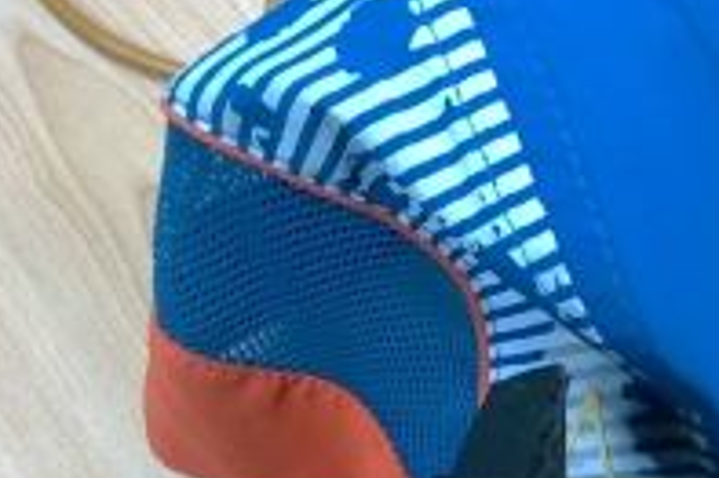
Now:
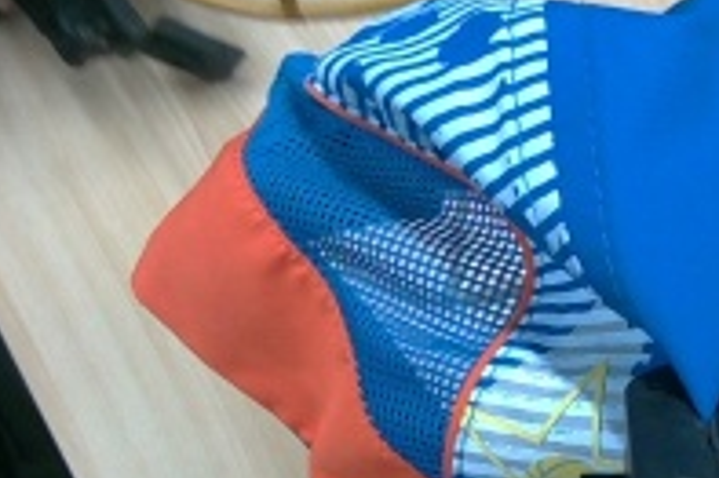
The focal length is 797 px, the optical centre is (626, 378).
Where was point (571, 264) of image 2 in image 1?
moved
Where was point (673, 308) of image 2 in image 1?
moved
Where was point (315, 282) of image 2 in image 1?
moved
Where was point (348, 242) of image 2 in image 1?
moved
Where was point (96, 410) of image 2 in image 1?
out of view
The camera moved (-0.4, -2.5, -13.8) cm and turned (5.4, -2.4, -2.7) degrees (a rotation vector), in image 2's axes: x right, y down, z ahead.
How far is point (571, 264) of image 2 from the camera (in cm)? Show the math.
In image 1: it moved, so can't triangulate
Depth by eye ≈ 11.2 cm
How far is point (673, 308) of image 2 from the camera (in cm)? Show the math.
In image 1: it moved, so can't triangulate
Depth by eye ≈ 11.0 cm
